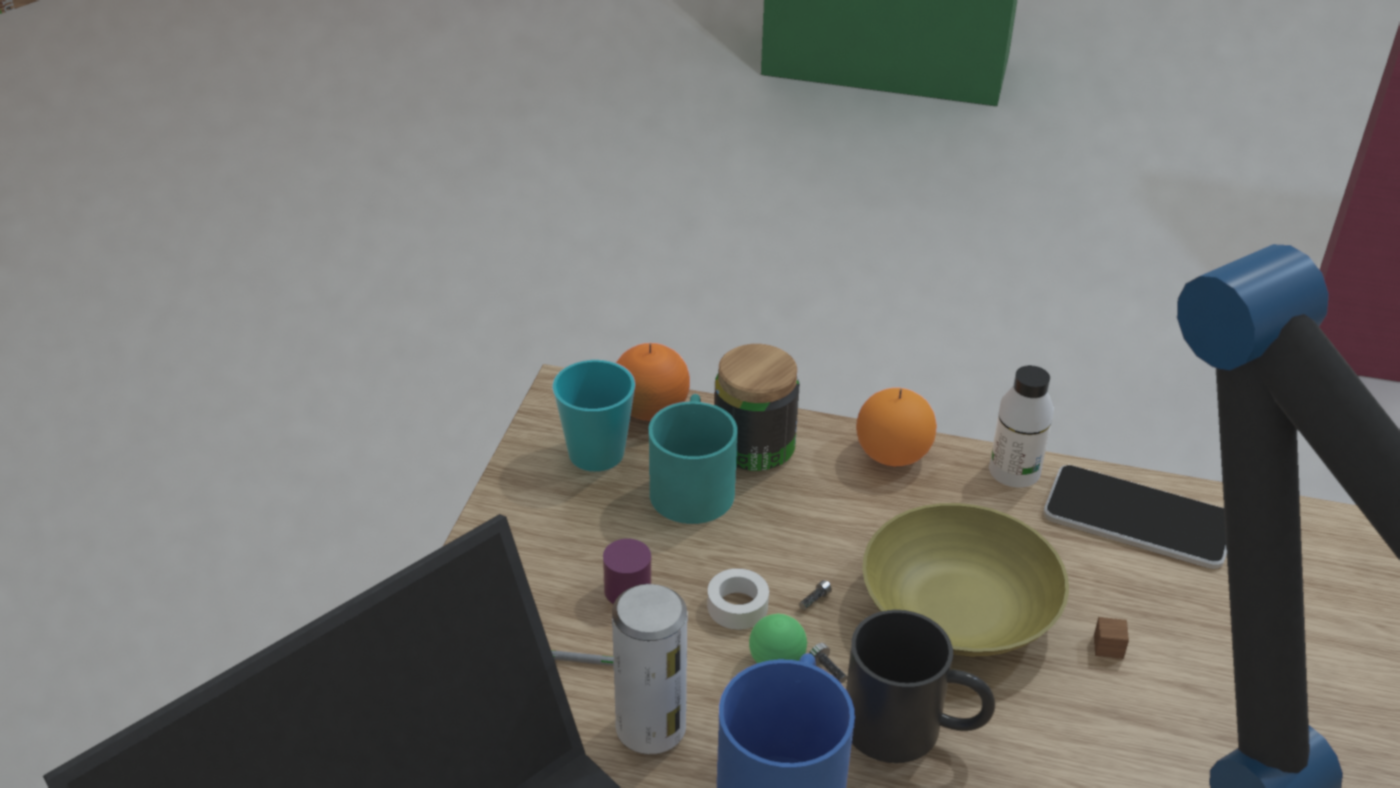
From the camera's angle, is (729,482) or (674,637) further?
(729,482)

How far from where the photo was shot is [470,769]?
106.8 cm

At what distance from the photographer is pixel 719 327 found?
293.0 centimetres

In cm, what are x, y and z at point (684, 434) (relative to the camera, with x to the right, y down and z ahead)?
(-1.4, 3.6, 136.6)

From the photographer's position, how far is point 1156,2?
4.067 m

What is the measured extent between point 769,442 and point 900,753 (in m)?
0.330

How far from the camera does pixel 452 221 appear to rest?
126.15 inches

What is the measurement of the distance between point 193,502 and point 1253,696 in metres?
2.016

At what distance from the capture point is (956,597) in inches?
49.88

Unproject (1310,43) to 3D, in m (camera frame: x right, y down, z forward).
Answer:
(1.546, -0.888, 3.892)

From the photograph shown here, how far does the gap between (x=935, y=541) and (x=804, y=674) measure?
26.6 cm

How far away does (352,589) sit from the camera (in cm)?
239.1

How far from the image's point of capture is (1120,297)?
3023 millimetres

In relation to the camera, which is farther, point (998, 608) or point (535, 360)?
point (535, 360)

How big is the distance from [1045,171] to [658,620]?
2.537m

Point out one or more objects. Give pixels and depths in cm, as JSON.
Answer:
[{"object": "mug", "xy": [905, 708], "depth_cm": 110.2}]

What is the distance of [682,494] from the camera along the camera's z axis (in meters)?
1.315

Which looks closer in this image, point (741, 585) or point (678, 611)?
point (678, 611)
